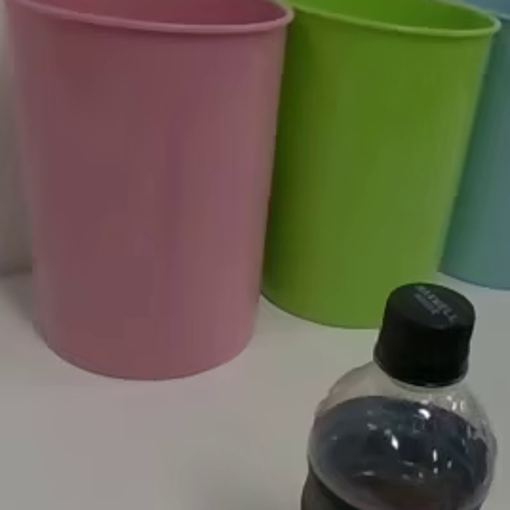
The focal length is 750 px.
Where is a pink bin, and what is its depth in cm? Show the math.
Position in the image: (147, 141)
Edge pixels: (25, 175), (269, 175)
Apparent span = 269 - 25 = 244 px
Actual span ≈ 14.4 cm
Depth = focal length × actual span / apparent span = 750 × 14.4 / 244 = 44.3 cm
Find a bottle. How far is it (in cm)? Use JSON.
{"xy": [400, 467], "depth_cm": 24.8}
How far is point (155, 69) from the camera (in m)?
0.384
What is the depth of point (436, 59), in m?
0.473
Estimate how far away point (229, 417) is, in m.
0.467
